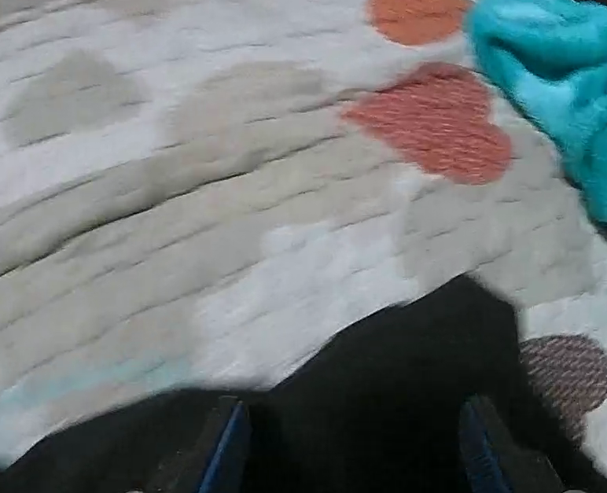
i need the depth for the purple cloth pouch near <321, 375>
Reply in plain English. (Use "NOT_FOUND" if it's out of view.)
NOT_FOUND
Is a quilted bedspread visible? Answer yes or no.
yes
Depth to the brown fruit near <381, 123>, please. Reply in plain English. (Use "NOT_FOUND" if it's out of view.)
NOT_FOUND
